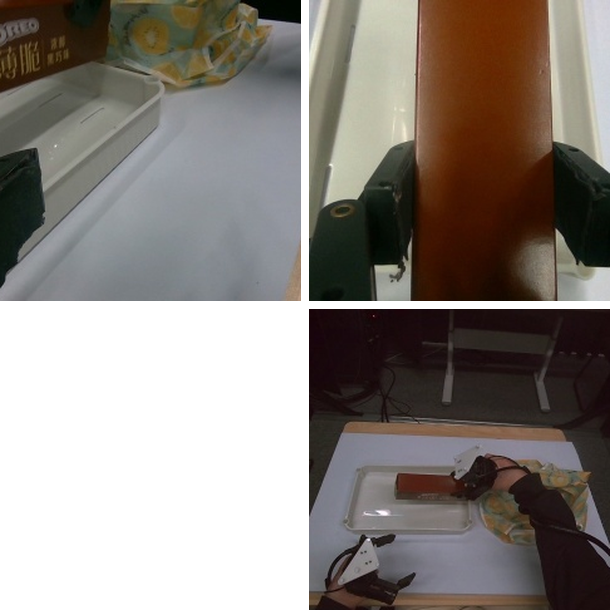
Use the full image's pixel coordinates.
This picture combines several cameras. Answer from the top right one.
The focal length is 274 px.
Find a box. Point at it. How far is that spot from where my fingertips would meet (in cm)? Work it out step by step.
Where the fingertips would meet: pixel (477, 165), depth ≈ 11.2 cm
Box: pixel (485, 126), depth ≈ 8.4 cm
Forward = object depth - fingertip depth = 8.4 - 11.2 = -2.8 cm
Right of the fingertips ≈ 0.0 cm
Down from the fingertips ≈ -1.4 cm
Total distance = √(forward² + right² + down²) = √((-2.8)² + 0.0² + (-1.4)²) = 3.1 cm
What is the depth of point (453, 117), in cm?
8.4
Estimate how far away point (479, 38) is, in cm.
8.7
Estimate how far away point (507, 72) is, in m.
0.09
